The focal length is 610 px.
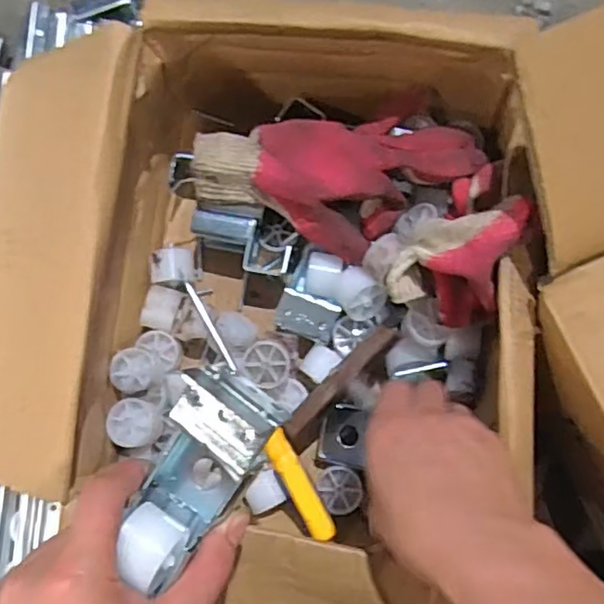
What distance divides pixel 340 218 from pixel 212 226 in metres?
0.102

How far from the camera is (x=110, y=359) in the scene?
44.5 centimetres

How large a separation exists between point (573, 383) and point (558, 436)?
0.117 m

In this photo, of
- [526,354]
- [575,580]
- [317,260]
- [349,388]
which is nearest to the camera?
[575,580]

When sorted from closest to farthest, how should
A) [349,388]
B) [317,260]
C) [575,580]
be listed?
1. [575,580]
2. [349,388]
3. [317,260]

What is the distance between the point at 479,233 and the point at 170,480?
8.92 inches

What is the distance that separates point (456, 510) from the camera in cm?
29.5

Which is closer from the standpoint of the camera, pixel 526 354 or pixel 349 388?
pixel 526 354

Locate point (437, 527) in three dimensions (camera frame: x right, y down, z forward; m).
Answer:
(0.065, 0.109, 0.293)

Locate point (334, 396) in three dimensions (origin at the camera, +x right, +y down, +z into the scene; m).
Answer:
(0.023, 0.067, 0.429)

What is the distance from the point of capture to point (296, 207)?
0.453 m

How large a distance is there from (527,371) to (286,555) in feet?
0.604

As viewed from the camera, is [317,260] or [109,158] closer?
[109,158]

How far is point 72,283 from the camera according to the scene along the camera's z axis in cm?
38.2

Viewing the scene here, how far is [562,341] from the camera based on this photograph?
36.4cm

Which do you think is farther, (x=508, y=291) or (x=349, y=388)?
(x=349, y=388)

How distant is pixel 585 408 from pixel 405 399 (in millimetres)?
106

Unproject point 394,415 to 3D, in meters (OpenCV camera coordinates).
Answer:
(0.053, 0.065, 0.351)

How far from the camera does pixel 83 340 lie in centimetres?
37.6

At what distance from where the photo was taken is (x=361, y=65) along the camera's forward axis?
1.512 ft

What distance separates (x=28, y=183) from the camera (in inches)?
16.69

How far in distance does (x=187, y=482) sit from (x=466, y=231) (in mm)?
219

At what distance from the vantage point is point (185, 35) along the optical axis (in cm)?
43.5
